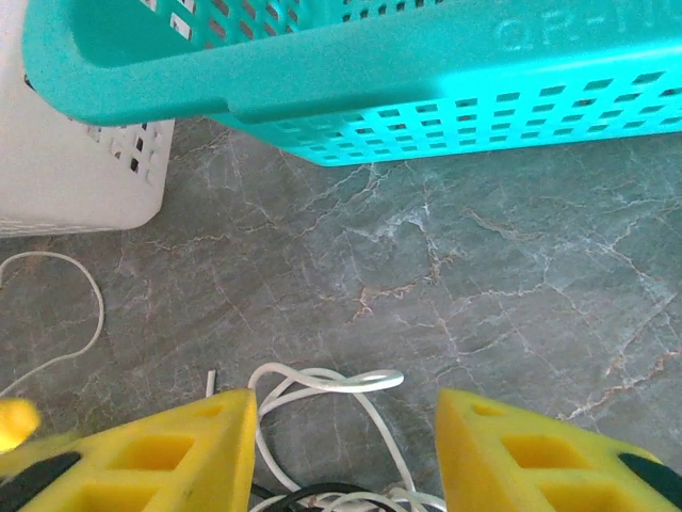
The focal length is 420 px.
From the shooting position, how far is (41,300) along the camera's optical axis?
222 mm

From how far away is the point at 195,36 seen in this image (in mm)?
137

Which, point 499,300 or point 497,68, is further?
point 499,300

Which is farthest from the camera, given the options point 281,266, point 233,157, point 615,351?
point 233,157

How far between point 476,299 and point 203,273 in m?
0.123

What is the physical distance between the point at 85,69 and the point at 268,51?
1.83 inches

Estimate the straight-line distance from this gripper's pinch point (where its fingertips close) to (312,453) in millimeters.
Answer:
80

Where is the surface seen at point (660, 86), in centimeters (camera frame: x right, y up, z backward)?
(7.6, 4.0, -9.9)

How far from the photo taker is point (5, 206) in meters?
0.132

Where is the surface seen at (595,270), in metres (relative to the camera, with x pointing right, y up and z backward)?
(0.089, -0.006, -0.147)

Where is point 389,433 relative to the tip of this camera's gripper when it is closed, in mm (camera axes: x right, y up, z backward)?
(16, -31, -59)

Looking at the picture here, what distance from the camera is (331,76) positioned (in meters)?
0.071

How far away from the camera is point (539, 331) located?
0.483 ft

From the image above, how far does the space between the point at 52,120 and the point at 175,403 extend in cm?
12.1

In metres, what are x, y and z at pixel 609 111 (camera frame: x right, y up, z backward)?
(0.075, 0.040, -0.117)

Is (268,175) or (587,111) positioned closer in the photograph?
(587,111)

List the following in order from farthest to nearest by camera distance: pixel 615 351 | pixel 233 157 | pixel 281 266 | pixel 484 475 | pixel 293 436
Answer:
1. pixel 233 157
2. pixel 281 266
3. pixel 293 436
4. pixel 615 351
5. pixel 484 475

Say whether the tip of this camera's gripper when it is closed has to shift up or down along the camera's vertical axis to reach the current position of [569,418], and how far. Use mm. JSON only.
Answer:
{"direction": "down", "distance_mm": 20}

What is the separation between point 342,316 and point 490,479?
4.38 inches

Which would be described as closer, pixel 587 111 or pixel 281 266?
pixel 587 111

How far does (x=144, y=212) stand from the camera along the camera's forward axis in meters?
0.194

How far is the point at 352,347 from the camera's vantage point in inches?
6.52

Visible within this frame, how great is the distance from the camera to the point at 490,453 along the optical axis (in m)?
0.064

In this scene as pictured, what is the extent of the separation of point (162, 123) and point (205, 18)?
2.92 inches

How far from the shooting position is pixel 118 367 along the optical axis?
19.6 centimetres

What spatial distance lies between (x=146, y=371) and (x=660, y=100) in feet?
0.706

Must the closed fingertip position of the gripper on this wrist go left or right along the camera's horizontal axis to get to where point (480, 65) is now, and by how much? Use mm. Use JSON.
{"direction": "right", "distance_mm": 21}
